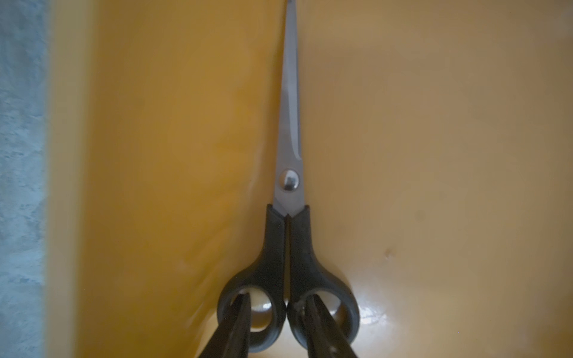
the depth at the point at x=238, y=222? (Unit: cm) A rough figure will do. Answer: 10
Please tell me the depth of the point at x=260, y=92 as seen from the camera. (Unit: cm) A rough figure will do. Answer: 8
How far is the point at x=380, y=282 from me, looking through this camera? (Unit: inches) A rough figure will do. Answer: 4
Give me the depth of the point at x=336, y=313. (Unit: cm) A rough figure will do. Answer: 9
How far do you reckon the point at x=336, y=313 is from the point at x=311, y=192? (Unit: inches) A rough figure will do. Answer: 2
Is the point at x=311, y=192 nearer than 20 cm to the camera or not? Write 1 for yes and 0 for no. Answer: 1
